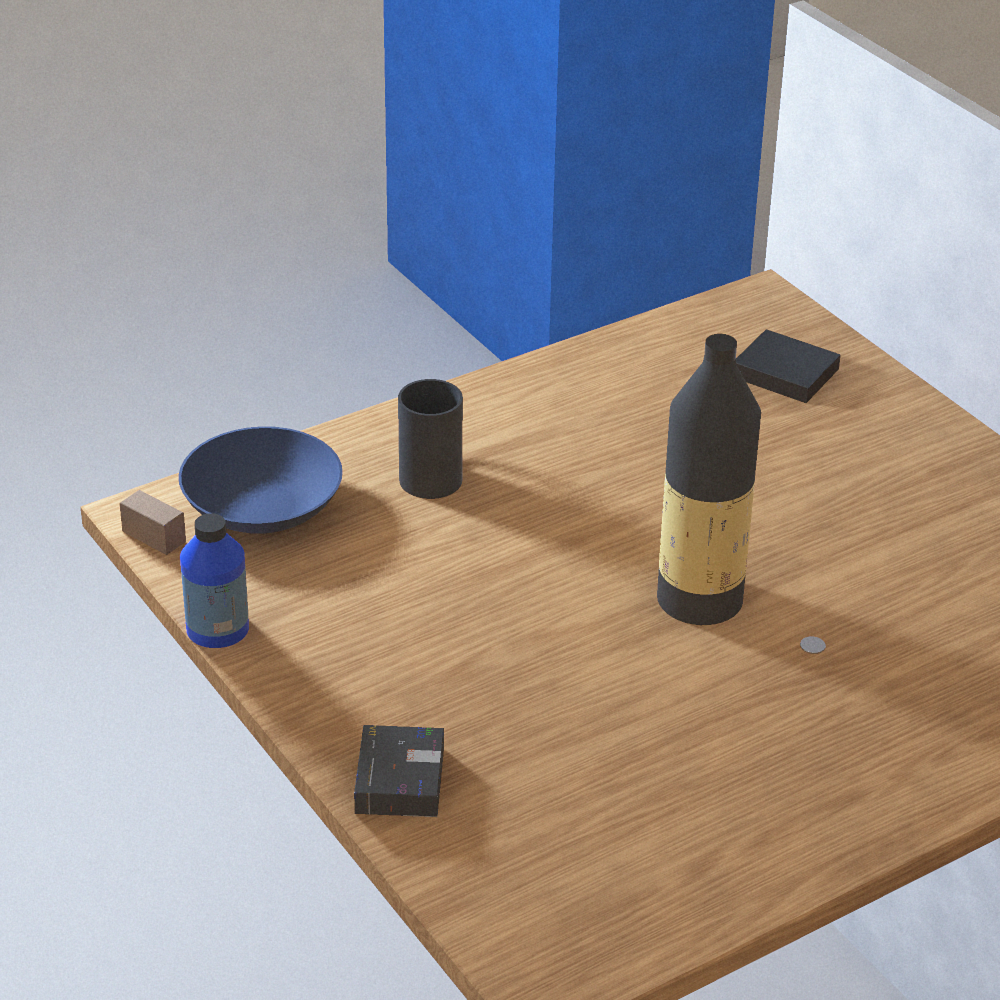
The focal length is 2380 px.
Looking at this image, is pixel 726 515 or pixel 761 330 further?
pixel 761 330

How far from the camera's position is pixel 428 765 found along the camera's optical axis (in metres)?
2.187

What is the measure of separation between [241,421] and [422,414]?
72.17 inches

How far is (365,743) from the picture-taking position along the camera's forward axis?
7.249 ft

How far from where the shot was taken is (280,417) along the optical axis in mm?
4297

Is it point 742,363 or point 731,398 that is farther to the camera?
point 742,363

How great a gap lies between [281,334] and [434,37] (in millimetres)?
645

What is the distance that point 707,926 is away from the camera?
206.9cm

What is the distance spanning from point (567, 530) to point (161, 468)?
5.846ft

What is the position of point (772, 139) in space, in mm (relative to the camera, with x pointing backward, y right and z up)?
(-5161, 591, 782)

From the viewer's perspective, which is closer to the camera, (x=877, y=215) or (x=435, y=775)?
(x=435, y=775)

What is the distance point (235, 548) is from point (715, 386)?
0.491 m

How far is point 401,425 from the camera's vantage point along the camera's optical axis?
2.522 meters

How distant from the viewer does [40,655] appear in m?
3.764

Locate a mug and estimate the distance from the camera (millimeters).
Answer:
(430, 438), 2510 millimeters

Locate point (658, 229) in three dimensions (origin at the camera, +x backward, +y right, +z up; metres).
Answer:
(-4.269, 0.284, 0.485)

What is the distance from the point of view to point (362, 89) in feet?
17.458

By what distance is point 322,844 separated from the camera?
11.287 ft
